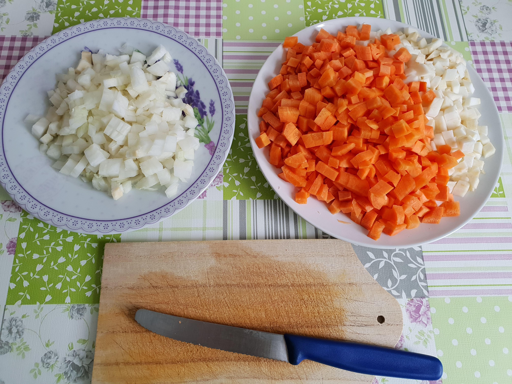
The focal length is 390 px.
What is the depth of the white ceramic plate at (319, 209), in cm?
30.1
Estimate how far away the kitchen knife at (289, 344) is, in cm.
27.0
